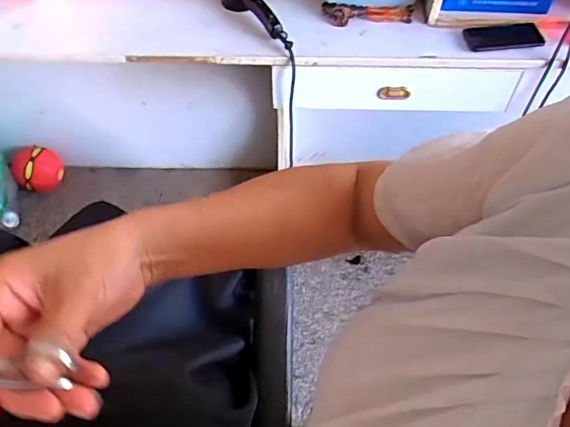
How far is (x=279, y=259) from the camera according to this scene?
0.39 meters

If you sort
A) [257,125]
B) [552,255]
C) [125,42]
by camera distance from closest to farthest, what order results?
[552,255], [125,42], [257,125]

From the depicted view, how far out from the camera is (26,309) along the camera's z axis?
271mm

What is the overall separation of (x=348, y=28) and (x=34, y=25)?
0.70 meters

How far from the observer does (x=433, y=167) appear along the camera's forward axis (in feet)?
1.14

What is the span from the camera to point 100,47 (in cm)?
114.1

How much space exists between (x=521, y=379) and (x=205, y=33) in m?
1.05

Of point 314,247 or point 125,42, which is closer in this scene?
point 314,247

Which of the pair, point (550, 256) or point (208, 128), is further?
point (208, 128)

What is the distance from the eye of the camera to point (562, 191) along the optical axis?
0.24 m

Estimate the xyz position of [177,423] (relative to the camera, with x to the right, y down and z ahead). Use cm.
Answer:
(-10.5, 20.4, 49.1)

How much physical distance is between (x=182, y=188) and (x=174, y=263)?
5.215ft

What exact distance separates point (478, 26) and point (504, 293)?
1.02 meters

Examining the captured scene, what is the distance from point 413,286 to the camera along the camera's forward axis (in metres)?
0.31

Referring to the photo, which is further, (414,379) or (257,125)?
(257,125)

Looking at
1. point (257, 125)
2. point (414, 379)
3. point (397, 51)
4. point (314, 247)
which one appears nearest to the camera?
point (414, 379)

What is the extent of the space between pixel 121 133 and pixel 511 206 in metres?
1.62

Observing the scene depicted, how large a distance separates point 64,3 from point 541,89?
109.8 cm

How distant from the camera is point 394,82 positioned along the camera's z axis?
1.09 m

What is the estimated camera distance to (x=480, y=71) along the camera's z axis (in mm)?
1069

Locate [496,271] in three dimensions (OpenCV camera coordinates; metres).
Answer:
(0.106, 0.029, 0.254)

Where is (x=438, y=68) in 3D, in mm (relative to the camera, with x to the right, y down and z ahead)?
(322, -305, 1061)

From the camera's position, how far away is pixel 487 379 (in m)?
0.23
